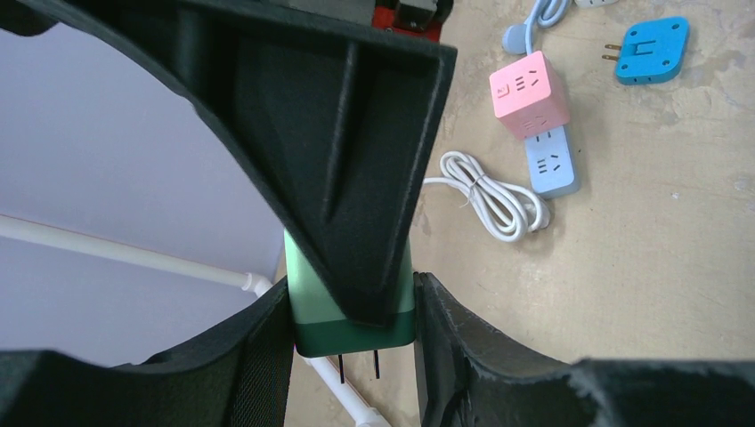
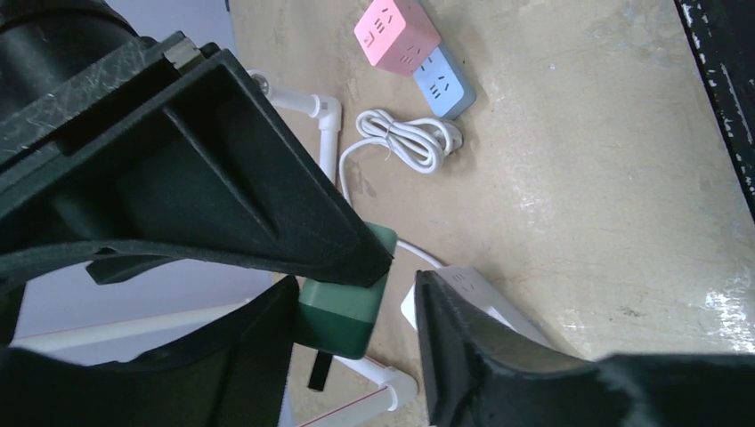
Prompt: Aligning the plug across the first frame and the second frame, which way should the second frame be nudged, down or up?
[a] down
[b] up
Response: [a] down

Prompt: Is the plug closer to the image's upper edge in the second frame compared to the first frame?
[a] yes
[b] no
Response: [a] yes

